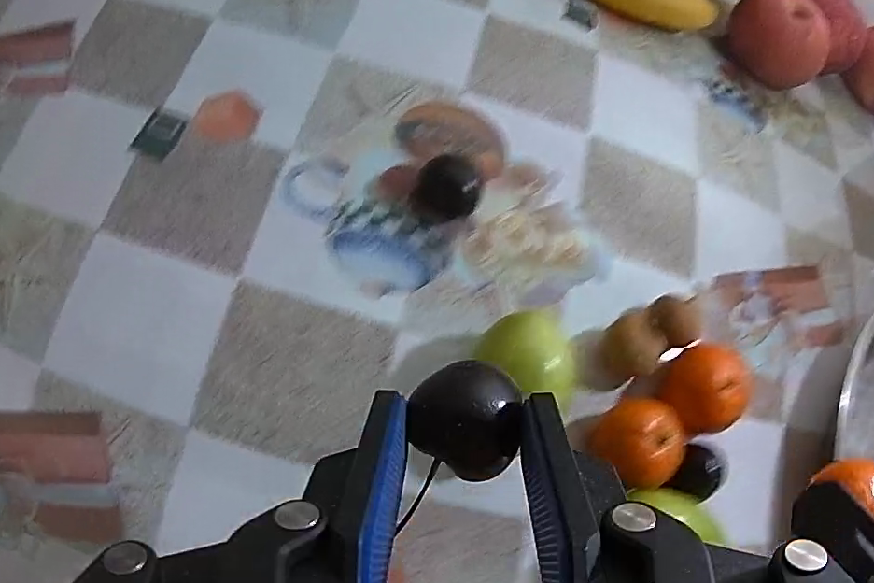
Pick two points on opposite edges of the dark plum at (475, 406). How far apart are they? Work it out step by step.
True span ≈ 2.4 cm
Edge pixels: (438, 463), (499, 371)
Span in the image = √((499 - 438)² + (463 - 371)²) = 110 px
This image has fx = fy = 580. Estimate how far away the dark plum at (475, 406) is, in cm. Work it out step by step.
Depth = focal length × true span / span in the image = 580 × 2.4 / 110 = 12.7 cm
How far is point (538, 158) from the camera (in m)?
0.269
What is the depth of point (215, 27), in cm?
25.3
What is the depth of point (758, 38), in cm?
32.2
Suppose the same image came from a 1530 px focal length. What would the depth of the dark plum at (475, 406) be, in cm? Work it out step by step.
Depth = focal length × true span / span in the image = 1530 × 2.4 / 110 = 33.4 cm
